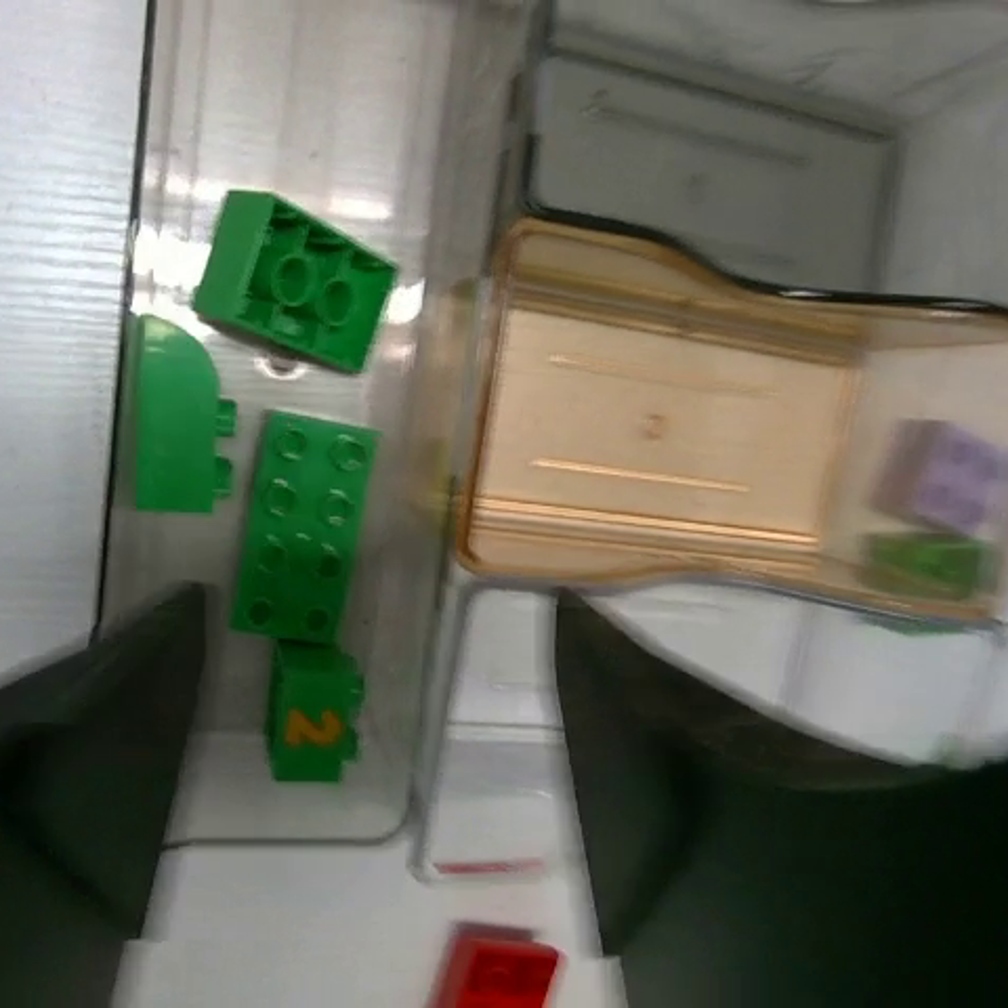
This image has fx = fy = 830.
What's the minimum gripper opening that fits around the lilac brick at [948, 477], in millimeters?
roughly 37 millimeters
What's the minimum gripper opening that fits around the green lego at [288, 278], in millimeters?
roughly 33 millimeters
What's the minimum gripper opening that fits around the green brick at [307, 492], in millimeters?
roughly 31 millimeters
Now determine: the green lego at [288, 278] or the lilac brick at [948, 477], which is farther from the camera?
the lilac brick
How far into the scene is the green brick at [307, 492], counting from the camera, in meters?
Approximately 0.231 meters.
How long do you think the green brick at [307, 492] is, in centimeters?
6.1 centimeters, roughly.
